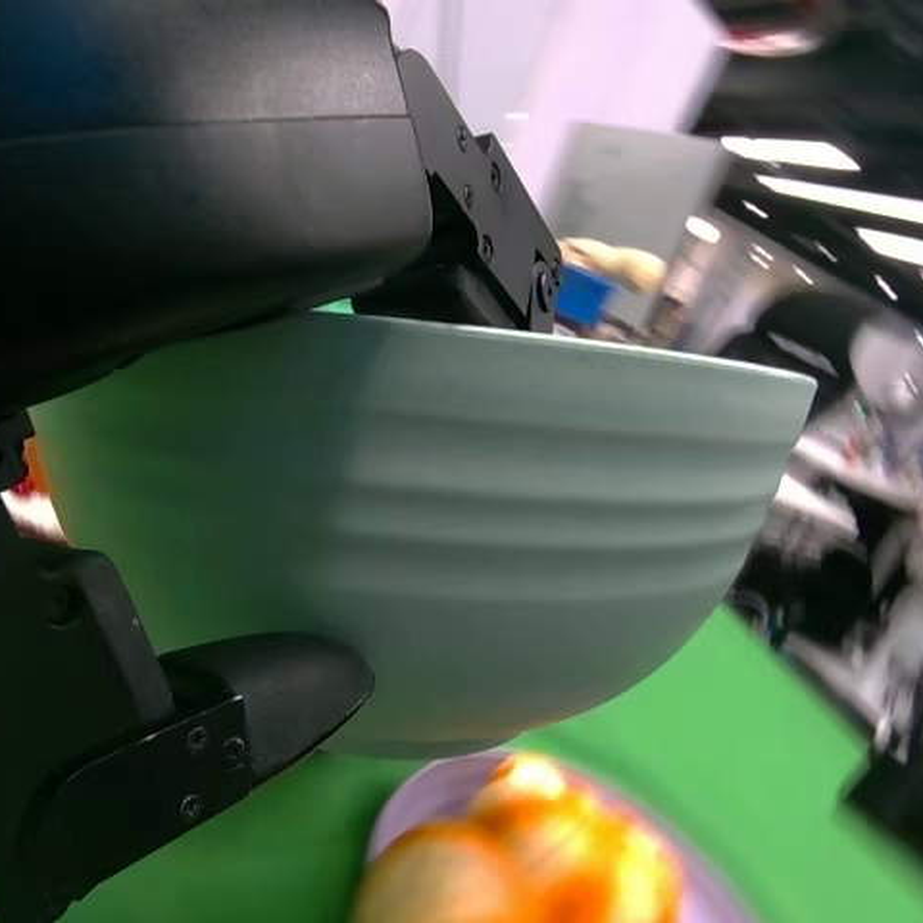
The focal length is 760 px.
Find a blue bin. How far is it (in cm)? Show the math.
Location: (583, 297)
Endpoints: (575, 321), (590, 274)
Size in pixels = √((590 − 575)² + (321 − 274)²) = 49 px
Real size ≈ 7.4 cm
Distance = focal length × real size / size in pixels = 760 × 7.4 / 49 = 114.8 cm
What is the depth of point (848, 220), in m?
5.063
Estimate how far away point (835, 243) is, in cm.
515.1
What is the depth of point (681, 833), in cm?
42.9
